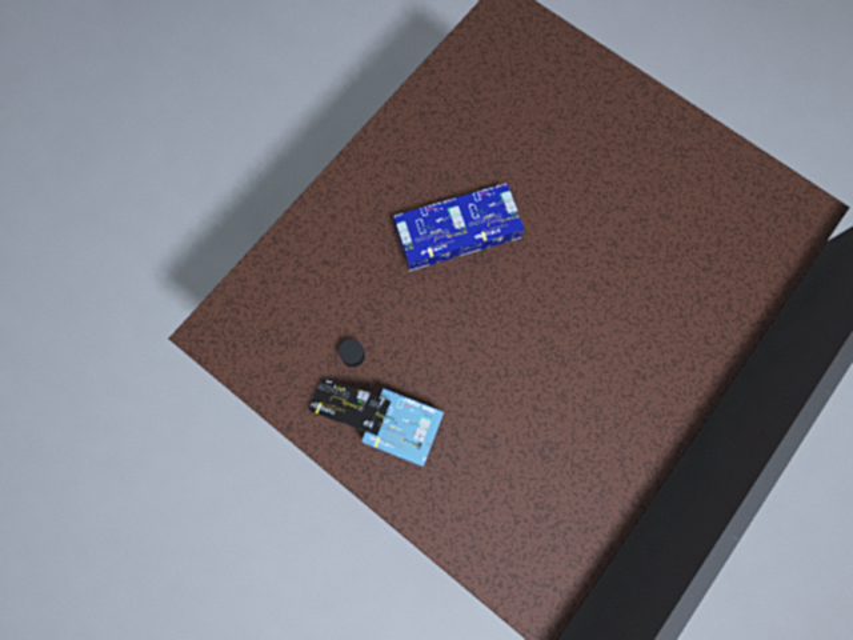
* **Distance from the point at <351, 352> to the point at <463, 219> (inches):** 10.6
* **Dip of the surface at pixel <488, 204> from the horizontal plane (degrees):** 0
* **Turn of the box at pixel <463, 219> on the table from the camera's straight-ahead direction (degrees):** 70
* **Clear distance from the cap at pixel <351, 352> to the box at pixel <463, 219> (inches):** 5.6
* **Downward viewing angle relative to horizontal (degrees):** 76
